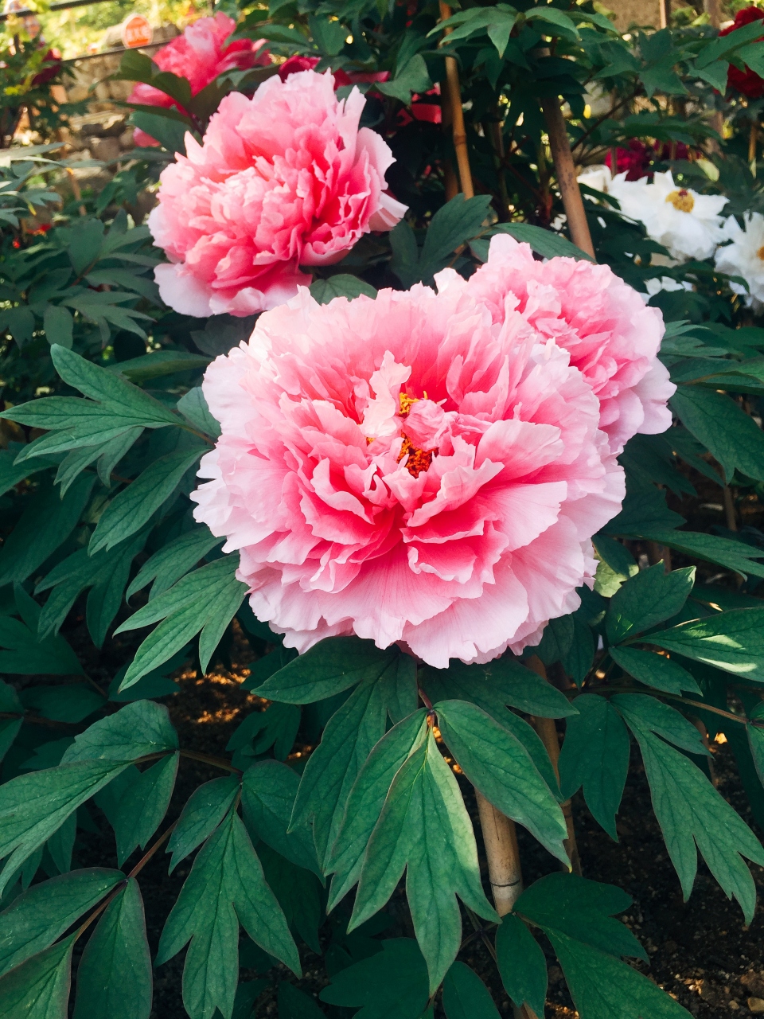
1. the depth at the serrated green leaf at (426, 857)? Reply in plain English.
The serrated green leaf at (426, 857) sits 57.3 cm from the camera.
